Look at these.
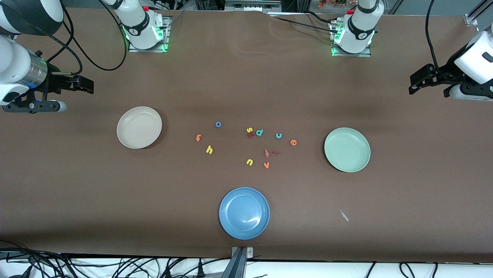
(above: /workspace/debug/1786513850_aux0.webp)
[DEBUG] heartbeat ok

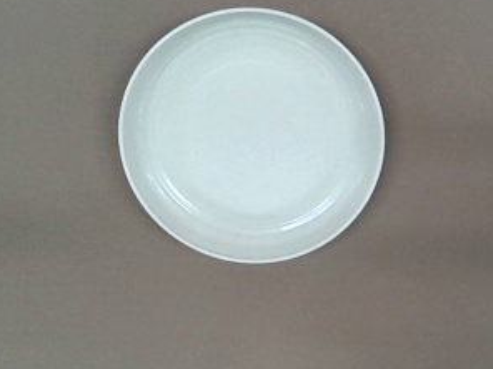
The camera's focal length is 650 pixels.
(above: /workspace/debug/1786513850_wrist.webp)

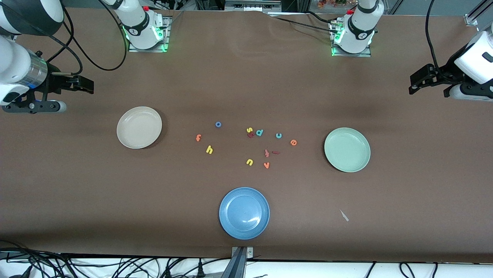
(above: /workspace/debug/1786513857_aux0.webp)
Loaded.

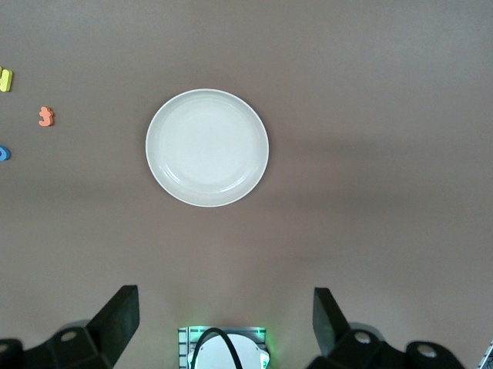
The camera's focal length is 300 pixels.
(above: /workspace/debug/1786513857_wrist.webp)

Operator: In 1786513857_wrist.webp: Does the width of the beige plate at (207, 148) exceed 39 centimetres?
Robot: no
